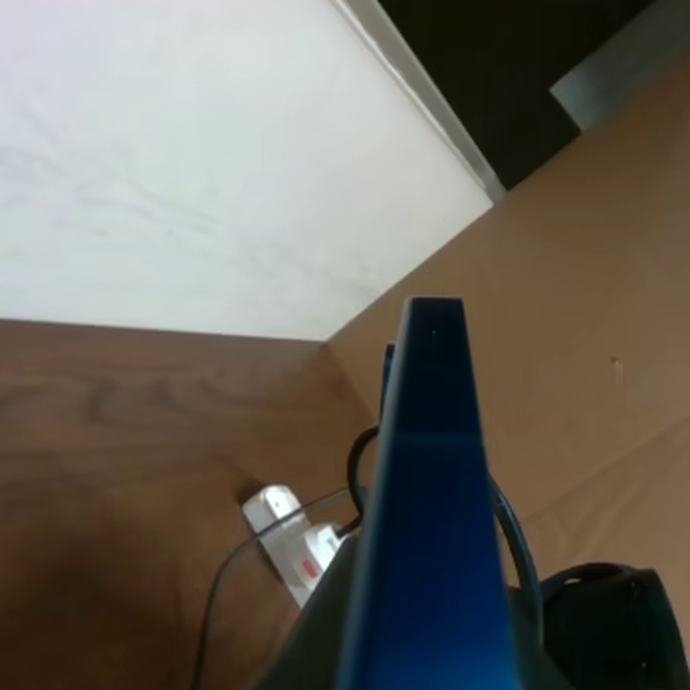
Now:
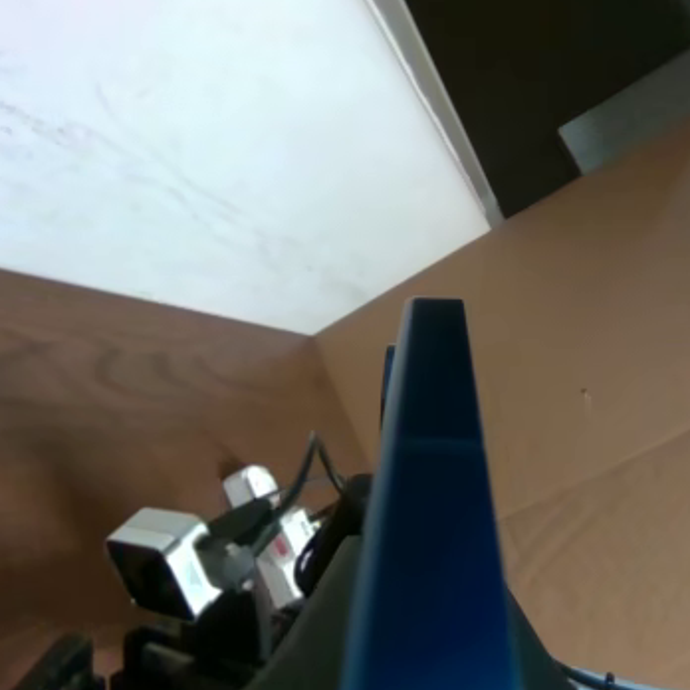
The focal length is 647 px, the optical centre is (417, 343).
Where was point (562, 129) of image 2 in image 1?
[553, 89]
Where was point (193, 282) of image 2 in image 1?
[184, 303]
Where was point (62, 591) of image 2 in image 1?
[68, 653]
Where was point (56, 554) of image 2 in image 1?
[57, 613]
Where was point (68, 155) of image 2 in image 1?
[10, 185]
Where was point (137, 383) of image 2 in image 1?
[136, 416]
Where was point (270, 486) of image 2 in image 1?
[292, 505]
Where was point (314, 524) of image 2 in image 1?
[341, 539]
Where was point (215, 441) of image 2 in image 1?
[229, 465]
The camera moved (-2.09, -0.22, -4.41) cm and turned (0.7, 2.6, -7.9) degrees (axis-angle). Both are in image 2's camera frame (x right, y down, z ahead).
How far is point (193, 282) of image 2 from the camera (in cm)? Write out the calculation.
Same point in image 1: (184, 303)
Lens distortion: small
Corrected for the turn = (184, 303) rotated by (-0.7, -2.6, 7.9) degrees = (158, 276)
Disparity in x = 158 - 193 = -35 px
Pixels from centre = 158 - 417 = -259 px
Depth = (focal length · move right - pixels from centre · move ahead) / disparity = (647 · (-2.09) - (-259) · (-4.41)) / (-35) = (-1352.23 - 1142.19) / (-35) = -2494.42 / (-35) = 71.3 cm
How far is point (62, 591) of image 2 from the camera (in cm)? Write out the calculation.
Same point in image 1: (68, 653)
Lens distortion: small
Corrected for the turn = (68, 653) rotated by (-0.7, -2.6, 7.9) degrees = (-15, 617)
Disparity in x = -15 - 62 = -77 px
Pixels from centre = -15 - 417 = -432 px
Depth = (focal length · move right - pixels from centre · move ahead) / disparity = (647 · (-2.09) - (-432) · (-4.41)) / (-77) = (-1352.23 - 1905.12) / (-77) = -3257.35 / (-77) = 42.3 cm
